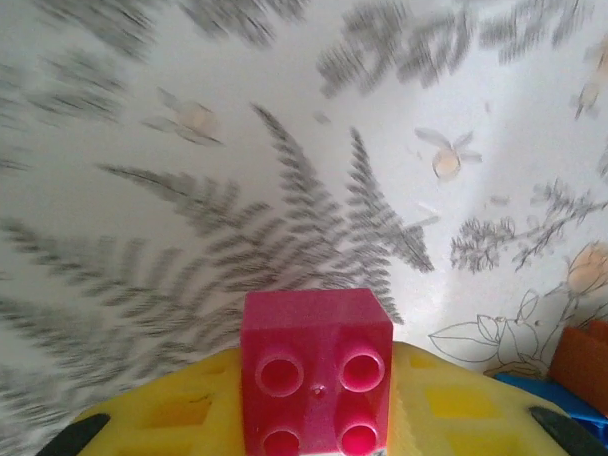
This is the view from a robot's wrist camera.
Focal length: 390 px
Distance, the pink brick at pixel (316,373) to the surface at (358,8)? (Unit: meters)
Best guess: 0.095m.
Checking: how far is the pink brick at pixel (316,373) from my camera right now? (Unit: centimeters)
Looks like 8.1cm.
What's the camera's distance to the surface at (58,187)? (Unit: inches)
4.0in or so.
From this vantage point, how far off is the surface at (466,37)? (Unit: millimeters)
Maybe 112mm.
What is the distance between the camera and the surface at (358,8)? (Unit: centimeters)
Close to 10.6cm.
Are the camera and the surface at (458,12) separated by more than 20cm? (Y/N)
N
